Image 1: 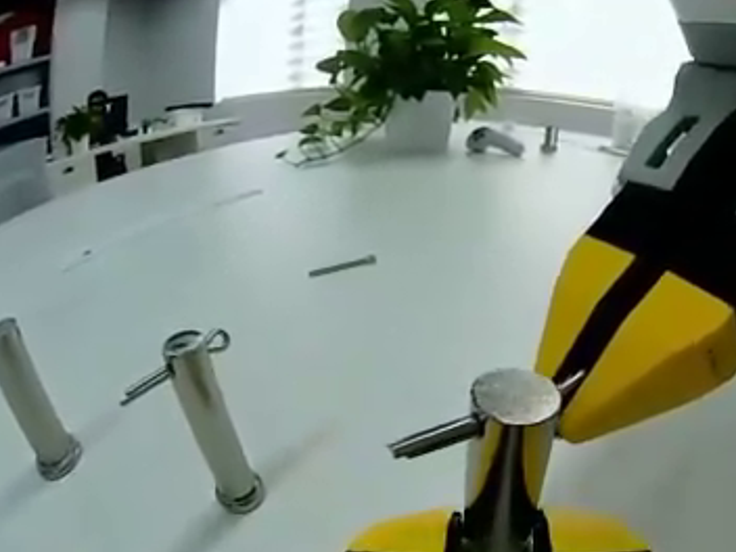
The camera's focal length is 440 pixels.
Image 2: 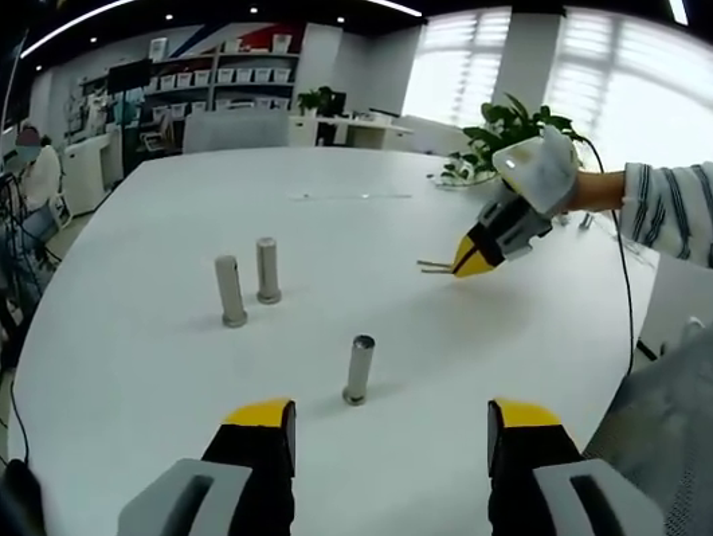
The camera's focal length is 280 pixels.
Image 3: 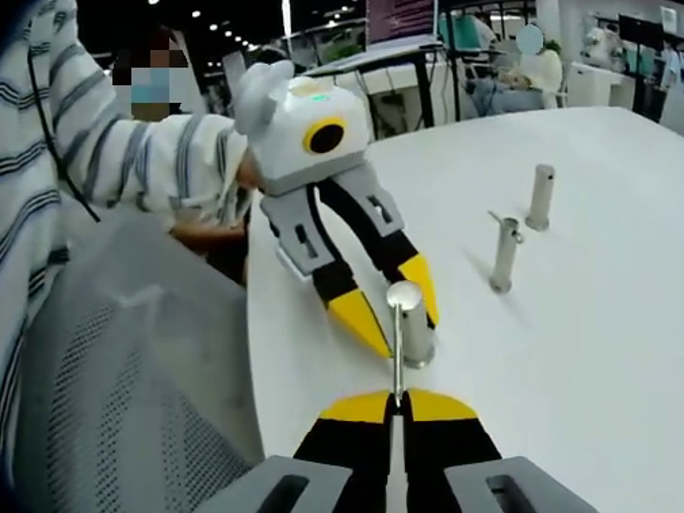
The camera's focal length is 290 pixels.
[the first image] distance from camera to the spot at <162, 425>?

177 mm.

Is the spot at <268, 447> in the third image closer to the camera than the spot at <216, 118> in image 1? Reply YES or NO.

YES.

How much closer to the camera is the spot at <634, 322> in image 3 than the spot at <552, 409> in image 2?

67 mm.

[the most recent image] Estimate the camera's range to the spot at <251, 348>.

228 mm.

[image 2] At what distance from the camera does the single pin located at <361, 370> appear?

179 mm.

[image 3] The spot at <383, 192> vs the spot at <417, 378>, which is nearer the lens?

The spot at <417, 378>.

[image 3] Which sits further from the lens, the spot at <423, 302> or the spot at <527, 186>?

The spot at <527, 186>.

